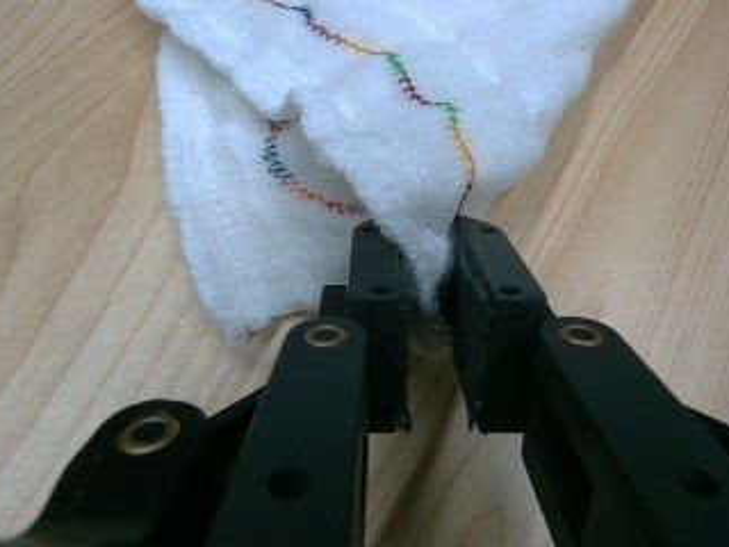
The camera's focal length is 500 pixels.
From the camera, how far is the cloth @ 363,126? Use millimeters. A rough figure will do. 97 mm
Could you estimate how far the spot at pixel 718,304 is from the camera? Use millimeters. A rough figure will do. 109 mm
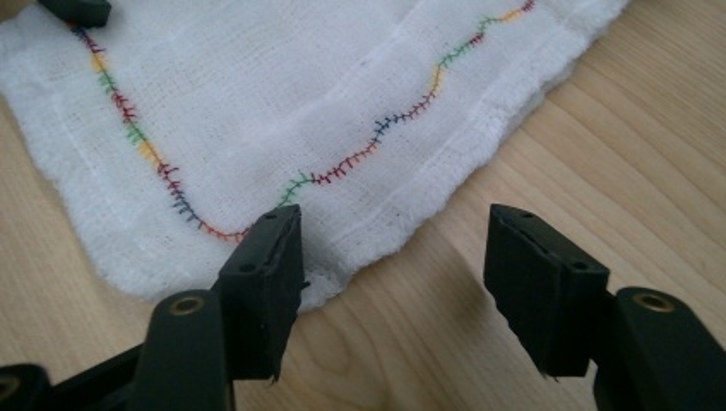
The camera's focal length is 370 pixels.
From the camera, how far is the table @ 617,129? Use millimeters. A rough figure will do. 136 mm
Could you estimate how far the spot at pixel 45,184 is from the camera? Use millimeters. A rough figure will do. 102 mm
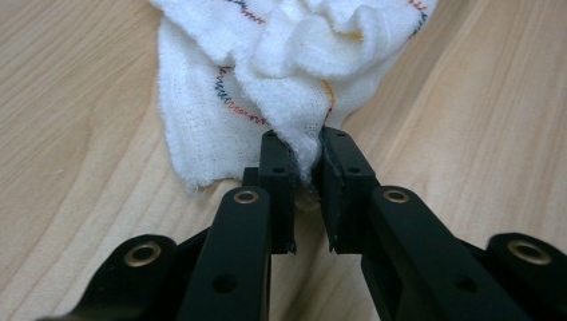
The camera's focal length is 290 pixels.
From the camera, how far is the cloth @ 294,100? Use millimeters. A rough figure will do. 91 mm
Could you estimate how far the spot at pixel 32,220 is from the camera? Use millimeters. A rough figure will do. 106 mm
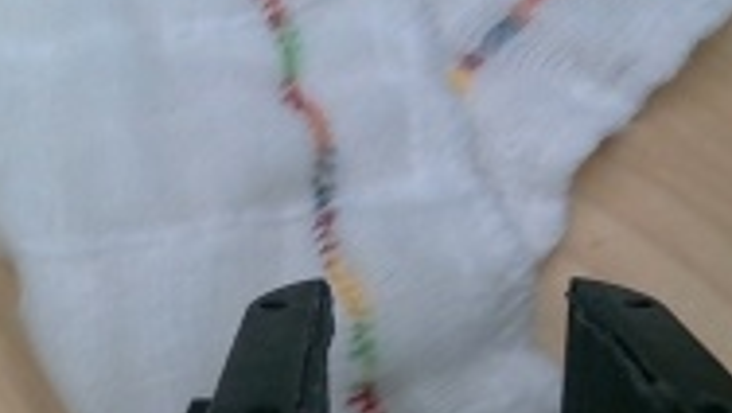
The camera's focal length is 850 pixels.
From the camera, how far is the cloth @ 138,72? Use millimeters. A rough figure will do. 159 mm
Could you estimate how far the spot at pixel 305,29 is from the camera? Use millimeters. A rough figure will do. 170 mm
